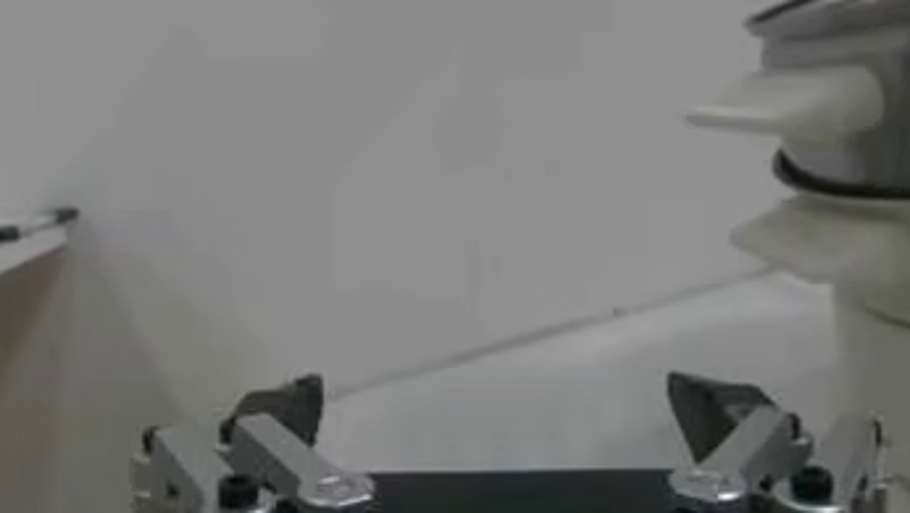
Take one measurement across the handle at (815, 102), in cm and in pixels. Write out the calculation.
Physical size ≈ 6.8 cm
Endpoints: (716, 102), (882, 102)
Size in pixels = 882 - 716 = 166 px
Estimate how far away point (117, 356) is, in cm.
76.1
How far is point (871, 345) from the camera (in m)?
0.373
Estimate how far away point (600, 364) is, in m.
0.636
